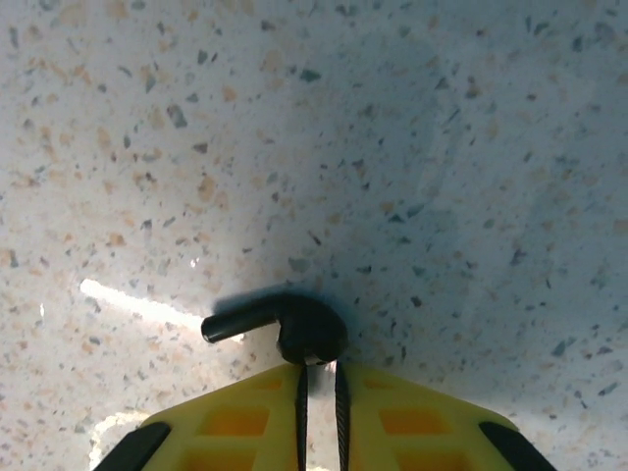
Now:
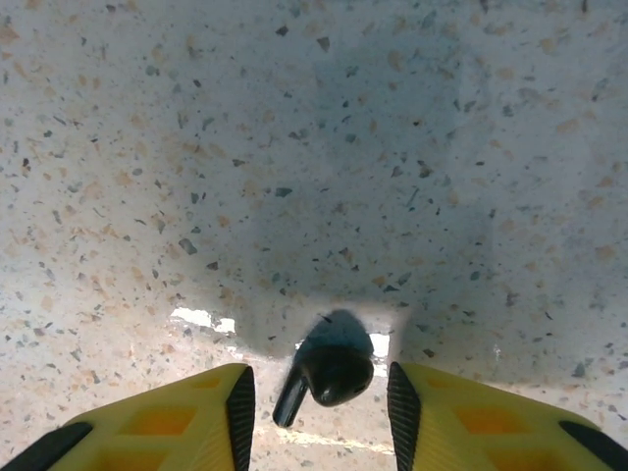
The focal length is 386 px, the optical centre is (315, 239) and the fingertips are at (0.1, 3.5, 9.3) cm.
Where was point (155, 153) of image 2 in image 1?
out of view
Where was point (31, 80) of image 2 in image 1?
out of view
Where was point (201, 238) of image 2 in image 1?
[196, 110]
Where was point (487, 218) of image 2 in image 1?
[520, 161]
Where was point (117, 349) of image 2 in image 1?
[52, 229]
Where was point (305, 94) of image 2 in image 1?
out of view
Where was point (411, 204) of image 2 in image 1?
[447, 126]
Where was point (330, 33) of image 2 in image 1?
out of view
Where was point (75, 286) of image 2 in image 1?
[16, 135]
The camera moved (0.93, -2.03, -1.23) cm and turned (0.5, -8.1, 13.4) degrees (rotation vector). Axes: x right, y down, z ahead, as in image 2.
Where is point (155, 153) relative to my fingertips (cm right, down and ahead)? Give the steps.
In image 1: out of view, so can't triangulate
Depth by eye ≈ 8.8 cm
Right of the camera = (x − centre x) × depth / focal length = (155 − 315) × 8.8 / 386 = -3.6 cm
Down from the camera = (y − centre y) × depth / focal length = (153 − 239) × 8.8 / 386 = -2.0 cm
From the fingertips = (right, down, depth) − fingertips = (-3.6, -2.0, 8.8) − (0.1, 3.5, 9.3) = (-3.7, -5.5, -0.5) cm
Would closing now pinch that exact spot? no
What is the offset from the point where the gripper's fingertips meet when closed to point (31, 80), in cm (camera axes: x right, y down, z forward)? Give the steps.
In image 1: out of view, so can't triangulate
Depth by eye ≈ 8.6 cm
Right of the camera = (x − centre x) × depth / focal length = (31 − 315) × 8.6 / 386 = -6.3 cm
Down from the camera = (y − centre y) × depth / focal length = (80 − 239) × 8.6 / 386 = -3.5 cm
From the fingertips = (right, down, depth) − fingertips = (-6.3, -3.5, 8.6) − (0.1, 3.5, 9.3) = (-6.4, -7.0, -0.7) cm
Would closing now pinch that exact spot? no
